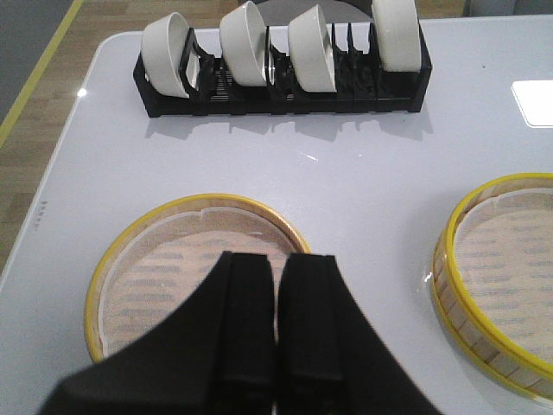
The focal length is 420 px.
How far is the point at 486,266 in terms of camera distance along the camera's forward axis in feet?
1.420

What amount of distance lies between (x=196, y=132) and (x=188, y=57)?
113 millimetres

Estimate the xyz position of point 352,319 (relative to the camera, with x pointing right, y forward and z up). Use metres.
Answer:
(0.015, 0.087, -0.027)

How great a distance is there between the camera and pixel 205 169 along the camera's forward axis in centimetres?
57.2

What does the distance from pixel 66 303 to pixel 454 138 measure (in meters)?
0.521

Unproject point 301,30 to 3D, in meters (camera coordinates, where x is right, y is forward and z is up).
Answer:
(0.031, 0.557, 0.206)

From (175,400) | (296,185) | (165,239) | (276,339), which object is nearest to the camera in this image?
(175,400)

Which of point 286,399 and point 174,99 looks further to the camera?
point 174,99

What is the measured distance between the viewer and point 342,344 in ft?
0.260

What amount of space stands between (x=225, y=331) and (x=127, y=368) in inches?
0.79

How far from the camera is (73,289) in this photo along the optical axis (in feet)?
1.558

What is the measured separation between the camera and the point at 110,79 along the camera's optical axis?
699 millimetres

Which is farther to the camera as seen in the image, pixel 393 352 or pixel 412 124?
pixel 412 124

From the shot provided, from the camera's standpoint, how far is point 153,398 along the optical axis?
61 millimetres

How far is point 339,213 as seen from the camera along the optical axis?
0.519 metres

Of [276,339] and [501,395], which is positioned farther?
[501,395]

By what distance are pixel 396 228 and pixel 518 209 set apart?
0.130 m

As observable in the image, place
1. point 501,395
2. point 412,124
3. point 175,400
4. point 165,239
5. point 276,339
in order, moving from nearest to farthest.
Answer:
point 175,400 < point 276,339 < point 501,395 < point 165,239 < point 412,124

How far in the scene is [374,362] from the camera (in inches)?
2.97

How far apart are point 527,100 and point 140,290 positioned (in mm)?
582

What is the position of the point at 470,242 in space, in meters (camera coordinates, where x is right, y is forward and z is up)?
(0.204, 0.450, -0.057)

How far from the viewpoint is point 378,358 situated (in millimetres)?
77

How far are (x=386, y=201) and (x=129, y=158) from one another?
353 mm
